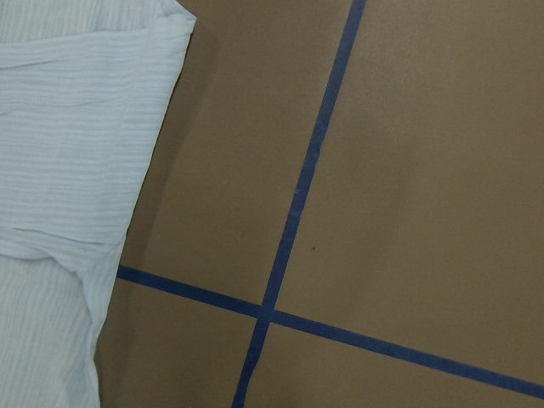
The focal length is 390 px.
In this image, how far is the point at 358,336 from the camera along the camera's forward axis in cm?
29.2

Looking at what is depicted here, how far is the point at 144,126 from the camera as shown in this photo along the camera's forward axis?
0.286 meters

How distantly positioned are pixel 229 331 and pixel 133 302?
7.4 centimetres

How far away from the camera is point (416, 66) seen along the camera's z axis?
0.297 meters

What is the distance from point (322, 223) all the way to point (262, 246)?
4.8 centimetres

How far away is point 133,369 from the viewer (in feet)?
0.951

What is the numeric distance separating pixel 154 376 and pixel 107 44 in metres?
0.250

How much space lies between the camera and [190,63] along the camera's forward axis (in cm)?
29.6

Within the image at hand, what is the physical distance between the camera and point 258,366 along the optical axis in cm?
29.1

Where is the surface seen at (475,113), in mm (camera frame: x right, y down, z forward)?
(153, -67, 296)

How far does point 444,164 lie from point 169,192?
0.207 m

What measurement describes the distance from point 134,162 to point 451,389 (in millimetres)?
288

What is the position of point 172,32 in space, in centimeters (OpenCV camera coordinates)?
(-7.2, -12.2, 28.1)

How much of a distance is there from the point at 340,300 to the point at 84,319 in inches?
7.42

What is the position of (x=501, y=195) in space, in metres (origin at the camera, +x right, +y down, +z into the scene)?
(0.172, -0.005, 0.295)

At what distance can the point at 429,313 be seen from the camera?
293 mm

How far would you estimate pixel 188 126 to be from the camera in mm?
295

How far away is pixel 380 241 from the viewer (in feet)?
0.963
